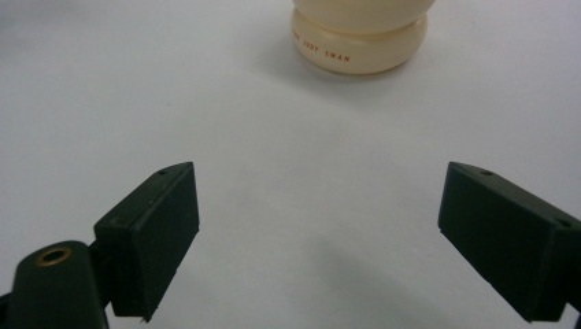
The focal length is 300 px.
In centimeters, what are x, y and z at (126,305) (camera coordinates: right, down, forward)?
(-3.7, 3.2, 6.8)

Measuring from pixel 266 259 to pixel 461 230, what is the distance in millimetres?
93

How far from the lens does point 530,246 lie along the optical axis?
0.221 feet

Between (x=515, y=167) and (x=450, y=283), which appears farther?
(x=515, y=167)

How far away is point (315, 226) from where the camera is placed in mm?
158

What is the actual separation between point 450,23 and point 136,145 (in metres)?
0.269

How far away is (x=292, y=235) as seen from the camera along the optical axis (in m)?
0.157

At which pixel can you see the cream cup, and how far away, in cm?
(359,39), 19.4 cm

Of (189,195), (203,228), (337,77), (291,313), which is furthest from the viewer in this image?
(337,77)

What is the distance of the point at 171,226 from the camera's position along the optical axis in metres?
0.079

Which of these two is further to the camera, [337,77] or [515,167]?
[337,77]

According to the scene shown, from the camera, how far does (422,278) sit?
14.1 centimetres

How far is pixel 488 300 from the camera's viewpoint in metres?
0.134

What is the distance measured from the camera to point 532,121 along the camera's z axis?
0.622 feet

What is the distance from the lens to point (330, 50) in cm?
20.3

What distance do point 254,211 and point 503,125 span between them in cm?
16.6

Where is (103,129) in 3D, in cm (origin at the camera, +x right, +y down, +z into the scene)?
(-13.2, -2.4, 20.9)

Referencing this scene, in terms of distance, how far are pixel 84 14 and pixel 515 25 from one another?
1.340ft
